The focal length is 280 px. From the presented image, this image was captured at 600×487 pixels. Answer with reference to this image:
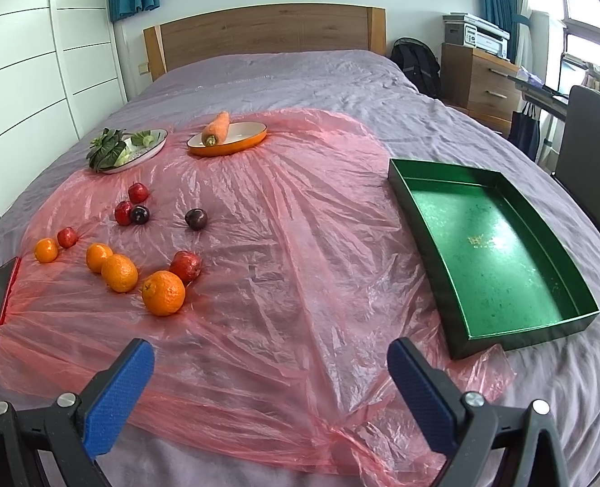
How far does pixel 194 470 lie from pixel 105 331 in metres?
0.158

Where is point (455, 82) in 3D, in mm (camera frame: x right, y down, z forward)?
(1054, -1069, 1406)

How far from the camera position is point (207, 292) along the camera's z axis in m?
0.248

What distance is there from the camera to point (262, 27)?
4.397ft

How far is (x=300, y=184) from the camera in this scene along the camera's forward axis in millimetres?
370

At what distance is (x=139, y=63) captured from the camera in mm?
1430

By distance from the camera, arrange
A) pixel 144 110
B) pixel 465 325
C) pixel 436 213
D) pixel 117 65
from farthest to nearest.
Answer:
pixel 117 65 → pixel 144 110 → pixel 436 213 → pixel 465 325

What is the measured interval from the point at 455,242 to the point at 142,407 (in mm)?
353

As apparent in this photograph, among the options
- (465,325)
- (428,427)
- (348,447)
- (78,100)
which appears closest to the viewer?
(428,427)

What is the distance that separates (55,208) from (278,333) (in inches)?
18.40

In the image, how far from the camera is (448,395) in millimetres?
67

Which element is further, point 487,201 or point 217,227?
point 487,201

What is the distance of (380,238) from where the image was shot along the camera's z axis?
29.3 centimetres

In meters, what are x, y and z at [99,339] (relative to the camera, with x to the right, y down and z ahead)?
(-0.187, 0.089, 0.200)

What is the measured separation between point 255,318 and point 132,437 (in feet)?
0.467

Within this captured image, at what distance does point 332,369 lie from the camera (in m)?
0.183

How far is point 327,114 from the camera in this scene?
54.1 centimetres

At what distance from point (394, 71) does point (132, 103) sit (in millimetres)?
1378

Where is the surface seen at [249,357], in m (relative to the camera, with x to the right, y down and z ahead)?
(-0.037, 0.086, 0.196)

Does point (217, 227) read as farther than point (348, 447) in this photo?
Yes

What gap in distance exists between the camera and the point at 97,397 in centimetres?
5.7

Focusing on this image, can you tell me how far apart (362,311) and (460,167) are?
1.061 ft

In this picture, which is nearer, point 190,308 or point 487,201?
point 190,308
